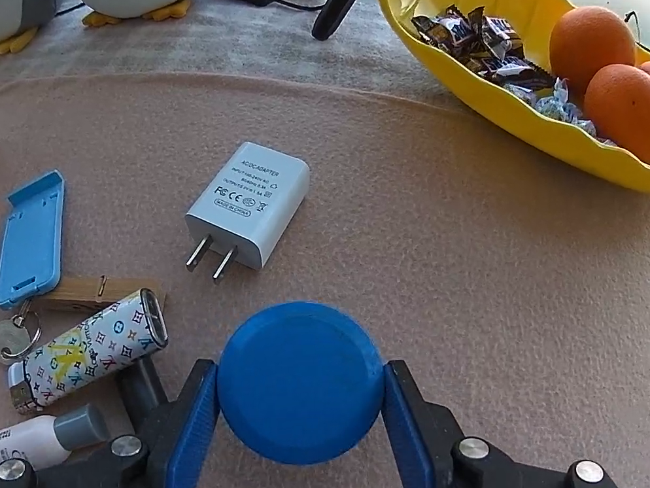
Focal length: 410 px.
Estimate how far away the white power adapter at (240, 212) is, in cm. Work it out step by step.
True span ≈ 3.7 cm
Edges: (204, 191), (281, 236)
Apparent span = √((281 - 204)² + (236 - 191)²) = 89 px
Distance from the camera = focal length · true span / apparent span = 410 · 3.7 / 89 = 17.0 cm
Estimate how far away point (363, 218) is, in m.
0.184
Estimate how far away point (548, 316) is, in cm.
16.1
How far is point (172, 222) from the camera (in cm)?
18.1
